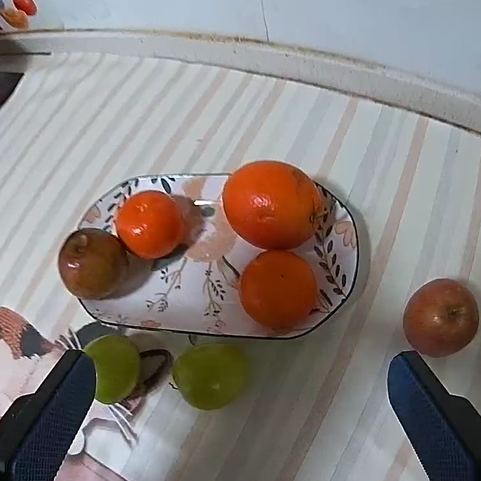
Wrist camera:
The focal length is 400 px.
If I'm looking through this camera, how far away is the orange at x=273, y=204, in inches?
12.1 in
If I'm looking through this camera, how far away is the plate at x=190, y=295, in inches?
14.3 in
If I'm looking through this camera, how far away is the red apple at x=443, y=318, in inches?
10.4 in
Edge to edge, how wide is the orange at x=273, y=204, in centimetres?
7.8 cm
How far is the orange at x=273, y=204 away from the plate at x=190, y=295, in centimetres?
11.8 cm
